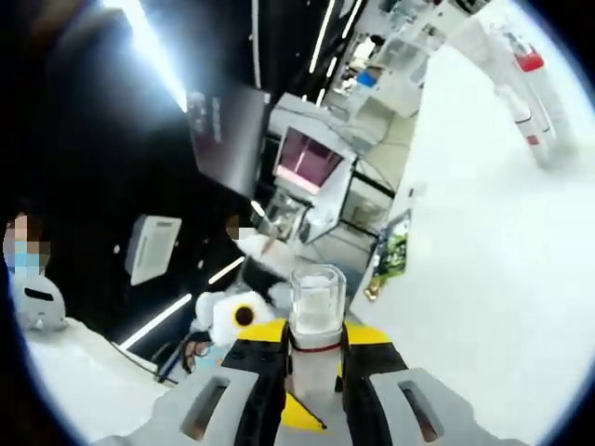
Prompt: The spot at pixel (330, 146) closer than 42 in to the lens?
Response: Yep.

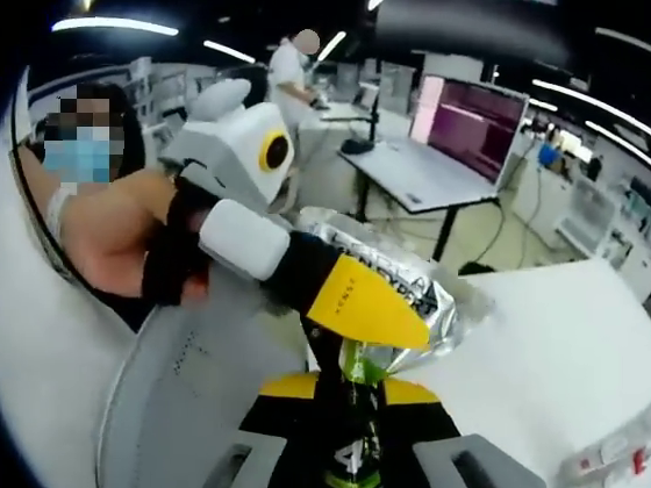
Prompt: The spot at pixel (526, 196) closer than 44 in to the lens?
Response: Nope.

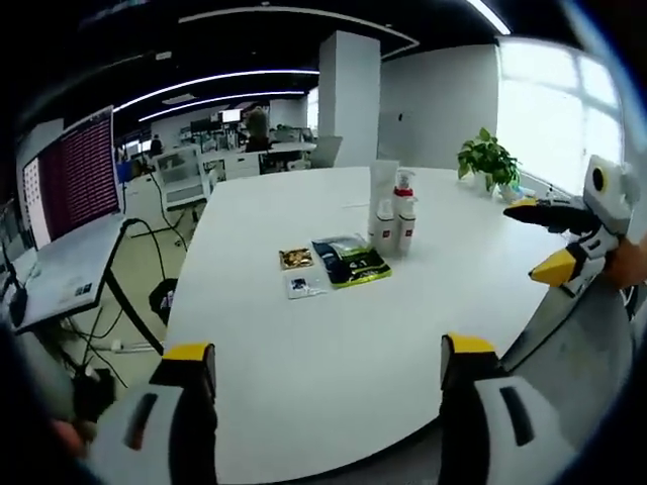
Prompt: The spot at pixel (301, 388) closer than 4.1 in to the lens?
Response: Nope.

